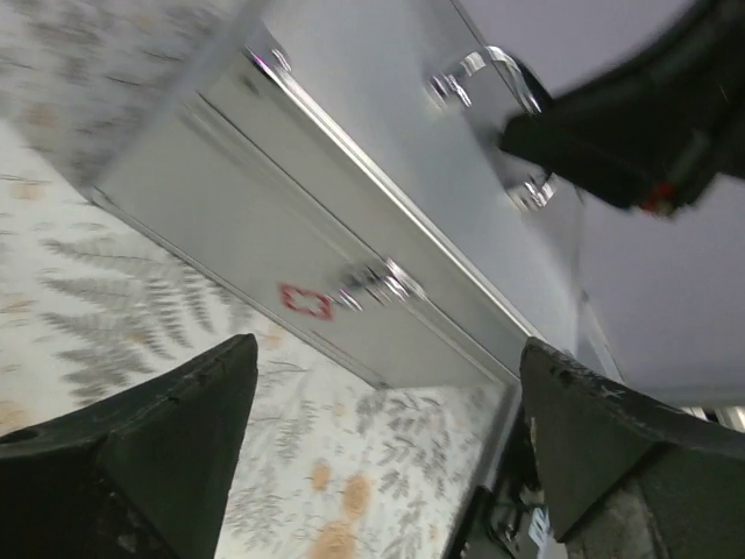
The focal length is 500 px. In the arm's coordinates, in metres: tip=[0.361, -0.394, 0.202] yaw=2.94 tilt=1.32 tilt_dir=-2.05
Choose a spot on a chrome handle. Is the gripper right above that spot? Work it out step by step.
Chrome handle: pixel (448, 82)
Going straight down, the gripper lands at: (132, 394)
Error right in the image ≈ 0.070 m
Error up in the image ≈ 0.154 m
Image right, in the arm's axes = (cos(yaw), sin(yaw)) = (cos(2.94), sin(2.94)) = (-0.980, 0.200)
Image up, in the arm's axes = (-sin(yaw), cos(yaw)) = (-0.200, -0.980)
Move = error right × image right + error up × image up = 0.070 × (-0.980, 0.200) + 0.154 × (-0.200, -0.980) = (-0.099, -0.137) m
Target = tip + move = (0.361, -0.394) + (-0.099, -0.137) = (0.262, -0.531) m
Length of the move = √((-0.099)² + (-0.137)²) = 0.169 m
Lined up (within 0.02 m)? 0.169 ≥ 0.02, so no
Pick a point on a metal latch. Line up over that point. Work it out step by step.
Metal latch: pixel (380, 280)
Going straight down, the gripper lands at: (132, 394)
Error right in the image ≈ 0.078 m
Error up in the image ≈ 0.060 m
Image right, in the arm's axes = (cos(yaw), sin(yaw)) = (cos(2.94), sin(2.94)) = (-0.980, 0.200)
Image up, in the arm's axes = (-sin(yaw), cos(yaw)) = (-0.200, -0.980)
Move = error right × image right + error up × image up = 0.078 × (-0.980, 0.200) + 0.060 × (-0.200, -0.980) = (-0.088, -0.043) m
Target = tip + move = (0.361, -0.394) + (-0.088, -0.043) = (0.273, -0.437) m
Length of the move = √((-0.088)² + (-0.043)²) = 0.098 m
Lined up to begin with (within 0.02 m)? 0.098 ≥ 0.02, so no
